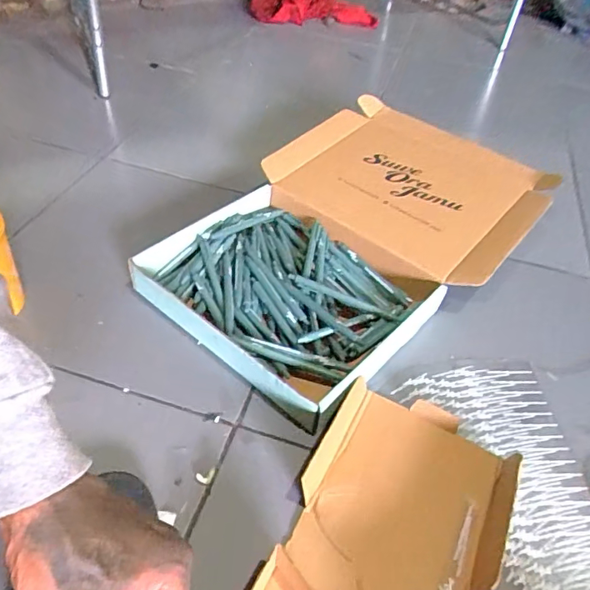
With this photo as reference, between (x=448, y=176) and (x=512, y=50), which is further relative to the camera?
(x=512, y=50)

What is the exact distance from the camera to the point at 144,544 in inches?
10.30

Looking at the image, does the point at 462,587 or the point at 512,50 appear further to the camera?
the point at 512,50

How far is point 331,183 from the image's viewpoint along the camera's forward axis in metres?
0.74

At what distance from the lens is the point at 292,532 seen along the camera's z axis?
1.464ft

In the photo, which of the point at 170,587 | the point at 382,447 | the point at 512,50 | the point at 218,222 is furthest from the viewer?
the point at 512,50

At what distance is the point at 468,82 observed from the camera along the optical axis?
145.1 cm

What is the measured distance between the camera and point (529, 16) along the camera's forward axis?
127.7cm

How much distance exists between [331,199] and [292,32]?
0.83m

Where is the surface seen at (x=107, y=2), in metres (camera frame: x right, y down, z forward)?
(-0.520, -0.811, 1.383)

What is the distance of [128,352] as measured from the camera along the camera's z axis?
0.57 metres

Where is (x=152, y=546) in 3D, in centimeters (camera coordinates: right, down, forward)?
(-7.5, 13.3, 26.4)

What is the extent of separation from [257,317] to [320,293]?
0.08 meters

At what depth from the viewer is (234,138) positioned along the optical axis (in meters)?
1.31

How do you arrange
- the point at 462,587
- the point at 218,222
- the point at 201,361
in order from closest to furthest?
1. the point at 462,587
2. the point at 201,361
3. the point at 218,222

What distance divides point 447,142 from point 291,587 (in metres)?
0.65

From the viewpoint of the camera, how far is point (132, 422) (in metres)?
0.51

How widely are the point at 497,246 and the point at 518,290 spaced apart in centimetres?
6.9

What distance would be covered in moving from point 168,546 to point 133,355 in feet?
1.08

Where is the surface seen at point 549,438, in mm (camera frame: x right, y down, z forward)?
(270, 152, 529)

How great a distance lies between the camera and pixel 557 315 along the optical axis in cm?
64.6

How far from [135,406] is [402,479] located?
11.14 inches

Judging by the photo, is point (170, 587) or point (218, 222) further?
point (218, 222)
